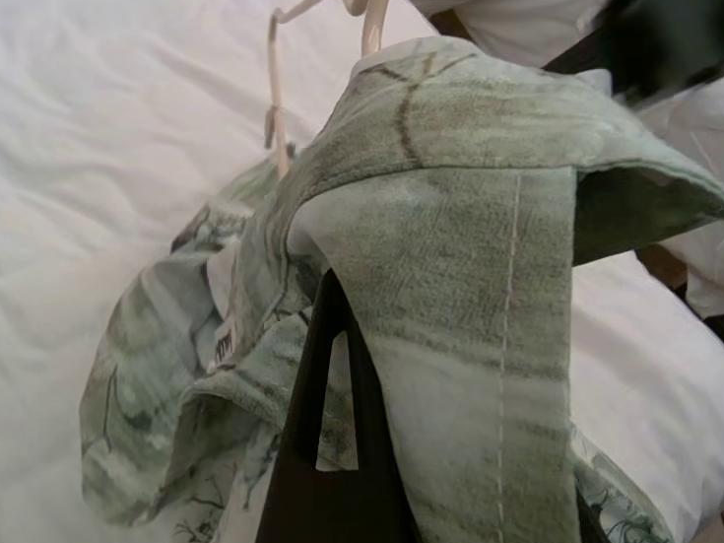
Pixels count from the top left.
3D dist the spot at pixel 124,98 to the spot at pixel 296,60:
7.1 in
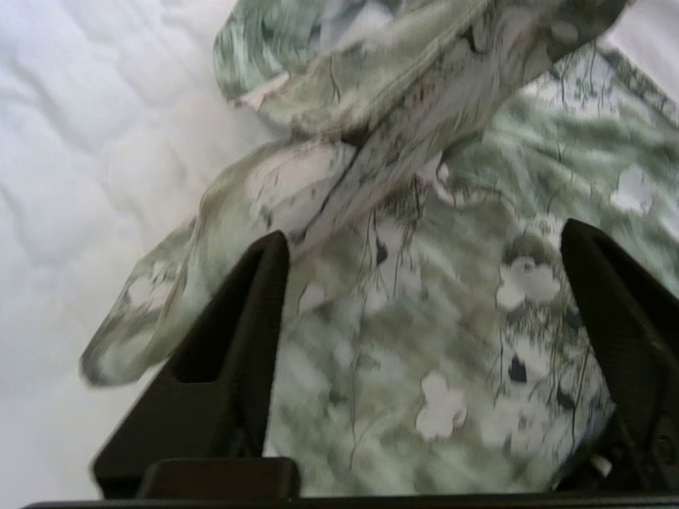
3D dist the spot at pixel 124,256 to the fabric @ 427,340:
9.5 in
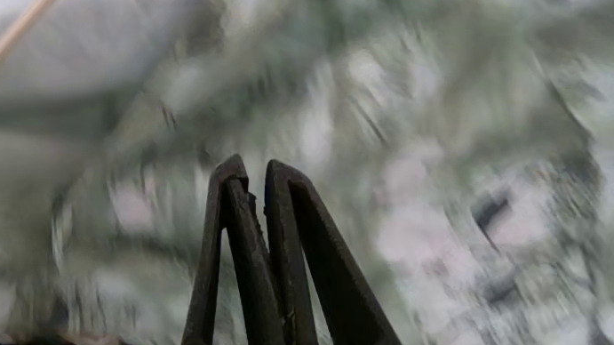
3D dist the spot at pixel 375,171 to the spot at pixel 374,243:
1.4 in
